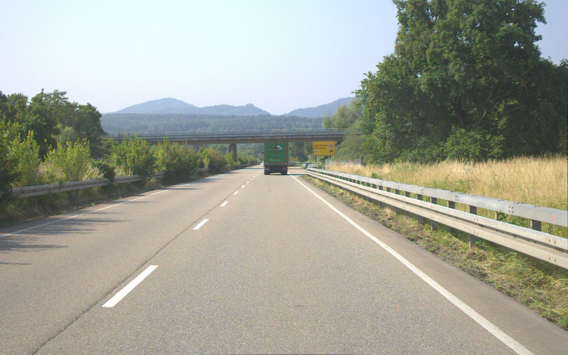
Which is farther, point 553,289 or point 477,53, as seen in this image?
point 477,53

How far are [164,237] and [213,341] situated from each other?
1176cm

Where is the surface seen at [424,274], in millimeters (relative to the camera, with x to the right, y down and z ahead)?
(1949, 1371, 13925)

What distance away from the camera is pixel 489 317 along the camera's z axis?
33.0ft

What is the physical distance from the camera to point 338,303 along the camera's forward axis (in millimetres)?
11084

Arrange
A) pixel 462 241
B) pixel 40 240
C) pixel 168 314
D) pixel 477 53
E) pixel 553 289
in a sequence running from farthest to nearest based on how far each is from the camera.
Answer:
pixel 477 53, pixel 40 240, pixel 462 241, pixel 553 289, pixel 168 314

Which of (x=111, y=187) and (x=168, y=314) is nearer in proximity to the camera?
(x=168, y=314)

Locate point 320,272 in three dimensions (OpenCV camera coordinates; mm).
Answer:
(535, 1370, 14125)

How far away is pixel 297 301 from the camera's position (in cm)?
1129

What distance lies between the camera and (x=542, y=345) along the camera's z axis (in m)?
8.55

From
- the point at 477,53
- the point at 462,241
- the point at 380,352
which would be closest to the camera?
the point at 380,352

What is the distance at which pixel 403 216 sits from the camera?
27.1m

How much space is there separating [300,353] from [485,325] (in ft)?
7.54

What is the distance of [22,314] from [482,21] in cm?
7217

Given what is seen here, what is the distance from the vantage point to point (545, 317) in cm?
1016

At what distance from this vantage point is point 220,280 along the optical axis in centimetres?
1321

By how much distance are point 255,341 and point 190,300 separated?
2.60 m

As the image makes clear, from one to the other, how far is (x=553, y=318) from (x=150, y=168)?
44.6 m

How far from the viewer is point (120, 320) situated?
9798mm

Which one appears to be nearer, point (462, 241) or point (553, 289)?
point (553, 289)

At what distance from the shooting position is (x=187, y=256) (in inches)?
648

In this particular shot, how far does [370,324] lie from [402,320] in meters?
0.43

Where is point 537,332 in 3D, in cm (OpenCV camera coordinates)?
(232, 144, 921)
